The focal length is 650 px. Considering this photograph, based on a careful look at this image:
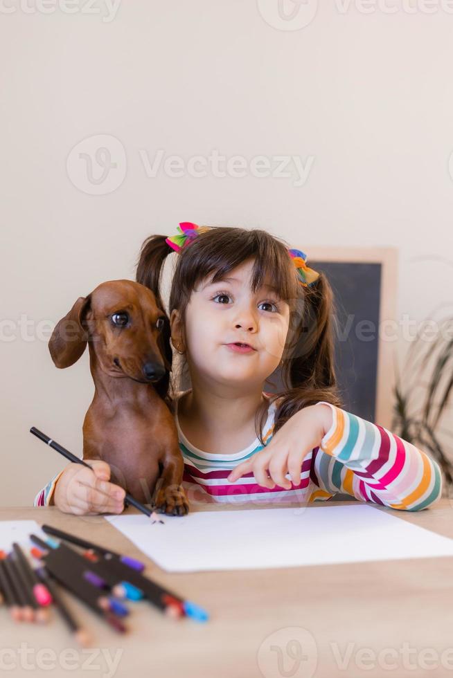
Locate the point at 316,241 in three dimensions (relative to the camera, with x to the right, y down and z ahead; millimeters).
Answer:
(275, -296, 1993)

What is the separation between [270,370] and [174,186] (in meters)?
1.16

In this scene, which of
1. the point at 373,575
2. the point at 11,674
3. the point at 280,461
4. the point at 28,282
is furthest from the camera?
the point at 28,282

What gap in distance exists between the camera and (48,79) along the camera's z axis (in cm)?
187

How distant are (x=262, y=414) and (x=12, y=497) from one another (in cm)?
123

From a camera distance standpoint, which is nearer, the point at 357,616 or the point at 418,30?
the point at 357,616

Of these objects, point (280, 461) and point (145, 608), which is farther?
point (280, 461)

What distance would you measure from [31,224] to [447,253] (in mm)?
1274

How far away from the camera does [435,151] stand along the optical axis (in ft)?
6.75

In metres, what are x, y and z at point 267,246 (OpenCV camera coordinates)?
(0.06, -0.13, 0.94)

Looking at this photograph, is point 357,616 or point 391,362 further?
point 391,362

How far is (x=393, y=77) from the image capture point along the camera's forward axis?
2.01 metres

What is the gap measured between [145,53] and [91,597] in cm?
177

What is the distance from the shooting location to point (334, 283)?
180cm

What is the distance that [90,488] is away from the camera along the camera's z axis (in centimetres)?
68

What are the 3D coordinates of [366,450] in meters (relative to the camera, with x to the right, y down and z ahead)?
(0.17, 0.13, 0.78)

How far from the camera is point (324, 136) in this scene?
6.54 feet

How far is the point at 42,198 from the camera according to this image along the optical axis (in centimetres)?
189

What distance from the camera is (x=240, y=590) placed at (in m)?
0.47

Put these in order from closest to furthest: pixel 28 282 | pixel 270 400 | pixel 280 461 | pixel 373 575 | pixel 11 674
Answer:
pixel 11 674 → pixel 373 575 → pixel 280 461 → pixel 270 400 → pixel 28 282

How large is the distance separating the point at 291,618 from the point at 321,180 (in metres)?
1.73

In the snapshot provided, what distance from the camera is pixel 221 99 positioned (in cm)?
194

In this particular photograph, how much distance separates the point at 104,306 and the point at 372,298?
49.1 inches
